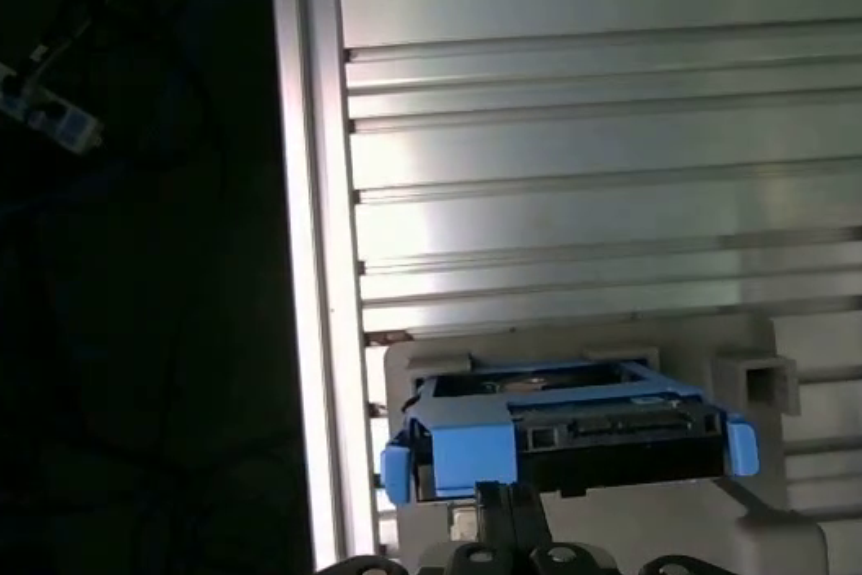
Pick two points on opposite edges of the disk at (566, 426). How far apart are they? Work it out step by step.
Actual size ≈ 11.5 cm
Edge pixels: (392, 435), (742, 417)
Size in the image = √((742 - 392)² + (435 - 417)²) = 350 px
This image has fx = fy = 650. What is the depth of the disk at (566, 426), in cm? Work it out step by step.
Distance = focal length · actual size / size in the image = 650 · 11.5 / 350 = 21.4 cm
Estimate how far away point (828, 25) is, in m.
0.370
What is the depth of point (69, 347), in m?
1.185
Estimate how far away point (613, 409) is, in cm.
22.0
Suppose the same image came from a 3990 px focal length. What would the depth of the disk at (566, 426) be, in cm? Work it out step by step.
Distance = focal length · actual size / size in the image = 3990 · 11.5 / 350 = 131.1 cm
